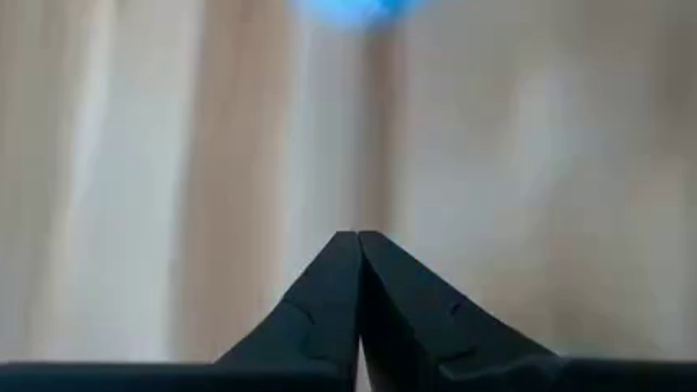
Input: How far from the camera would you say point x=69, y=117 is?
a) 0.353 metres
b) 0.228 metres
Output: b
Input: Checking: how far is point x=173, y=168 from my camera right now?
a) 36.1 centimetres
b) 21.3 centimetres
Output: b
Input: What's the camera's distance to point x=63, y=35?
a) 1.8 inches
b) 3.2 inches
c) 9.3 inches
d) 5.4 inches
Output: c
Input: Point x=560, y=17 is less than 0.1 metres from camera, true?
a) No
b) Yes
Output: a
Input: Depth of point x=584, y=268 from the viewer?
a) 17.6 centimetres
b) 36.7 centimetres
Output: a
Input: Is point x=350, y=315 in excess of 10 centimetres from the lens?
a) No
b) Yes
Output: a
